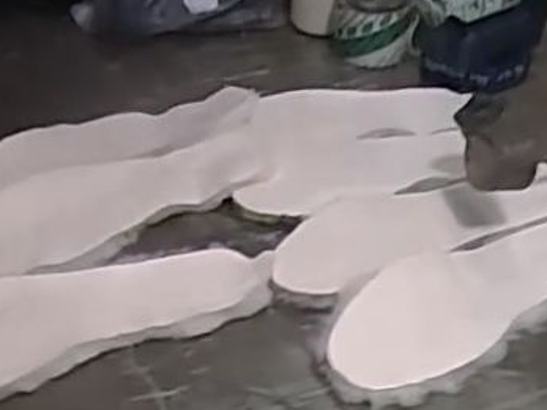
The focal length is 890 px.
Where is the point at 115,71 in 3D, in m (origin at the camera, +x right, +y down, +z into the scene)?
(-0.183, -0.154, 1.043)

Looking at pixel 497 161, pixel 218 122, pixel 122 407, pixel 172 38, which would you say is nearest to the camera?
pixel 122 407

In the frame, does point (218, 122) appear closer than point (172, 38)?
Yes

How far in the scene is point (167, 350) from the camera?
2.020ft

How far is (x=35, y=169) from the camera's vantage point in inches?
31.21

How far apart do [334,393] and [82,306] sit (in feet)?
0.64

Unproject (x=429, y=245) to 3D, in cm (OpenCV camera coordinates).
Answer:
(12.1, 3.1, 68.7)

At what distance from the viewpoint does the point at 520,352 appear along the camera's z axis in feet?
1.99

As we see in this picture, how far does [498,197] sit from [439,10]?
287 mm

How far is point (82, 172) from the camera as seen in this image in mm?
789

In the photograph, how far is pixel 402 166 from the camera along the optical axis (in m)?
0.77

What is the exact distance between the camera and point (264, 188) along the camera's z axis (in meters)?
0.74

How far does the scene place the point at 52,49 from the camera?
1.06 meters

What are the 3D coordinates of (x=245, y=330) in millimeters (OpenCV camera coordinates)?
(-20, 90, 631)

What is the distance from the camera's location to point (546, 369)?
597 mm

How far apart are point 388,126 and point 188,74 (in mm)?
288

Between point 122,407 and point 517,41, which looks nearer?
point 122,407

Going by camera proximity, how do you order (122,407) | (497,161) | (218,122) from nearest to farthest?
1. (122,407)
2. (497,161)
3. (218,122)

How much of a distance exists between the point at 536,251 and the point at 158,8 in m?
0.49

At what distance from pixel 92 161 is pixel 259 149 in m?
0.15

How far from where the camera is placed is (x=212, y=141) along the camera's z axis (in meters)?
0.77

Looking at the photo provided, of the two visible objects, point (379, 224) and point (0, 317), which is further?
point (379, 224)

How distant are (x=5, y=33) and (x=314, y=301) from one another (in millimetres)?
626
